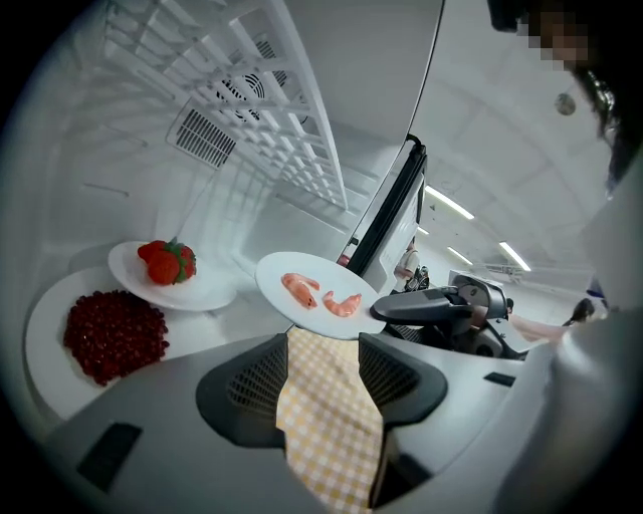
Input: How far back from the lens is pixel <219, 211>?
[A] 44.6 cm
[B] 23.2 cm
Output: B
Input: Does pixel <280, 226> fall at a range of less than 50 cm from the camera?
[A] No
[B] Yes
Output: B
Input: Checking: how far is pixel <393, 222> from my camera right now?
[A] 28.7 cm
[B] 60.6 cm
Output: A
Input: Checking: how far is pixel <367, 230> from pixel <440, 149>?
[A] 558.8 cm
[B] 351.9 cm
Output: B
